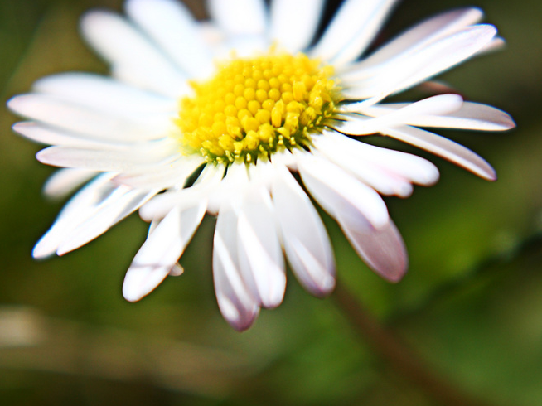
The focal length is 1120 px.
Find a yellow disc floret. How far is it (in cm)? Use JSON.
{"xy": [258, 107], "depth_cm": 5.3}
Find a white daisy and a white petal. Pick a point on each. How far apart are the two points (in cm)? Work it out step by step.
White daisy: pixel (253, 130), depth ≈ 5.2 cm
White petal: pixel (90, 119), depth ≈ 5.6 cm
Offset in the image plane ≈ 0.8 cm
Depth offset = 5.6 - 5.2 = 0.4 cm
Straight-line distance = √(offset in the image plane² + depth offset²) = √(0.8² + 0.4²) = 0.9 cm
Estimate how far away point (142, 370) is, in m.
0.068
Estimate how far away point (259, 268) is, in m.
0.045
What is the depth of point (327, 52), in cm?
5.7
